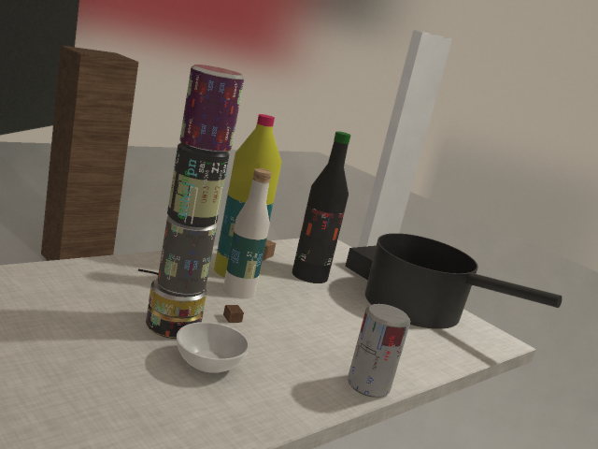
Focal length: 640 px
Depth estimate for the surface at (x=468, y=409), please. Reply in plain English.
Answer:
Its depth is about 2.784 m.
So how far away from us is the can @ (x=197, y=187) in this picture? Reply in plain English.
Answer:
That's 0.894 m.
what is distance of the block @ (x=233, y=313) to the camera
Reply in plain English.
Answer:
Close to 1.048 m.
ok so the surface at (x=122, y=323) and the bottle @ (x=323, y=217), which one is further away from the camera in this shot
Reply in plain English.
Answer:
The bottle @ (x=323, y=217), I'd say.
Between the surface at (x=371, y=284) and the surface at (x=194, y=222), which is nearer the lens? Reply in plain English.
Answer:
Going with the surface at (x=194, y=222).
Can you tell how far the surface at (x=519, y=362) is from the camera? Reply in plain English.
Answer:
The depth is 1.183 m.
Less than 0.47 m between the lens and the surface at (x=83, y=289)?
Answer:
nope
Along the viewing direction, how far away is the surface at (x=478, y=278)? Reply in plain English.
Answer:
Its depth is about 1.174 m.
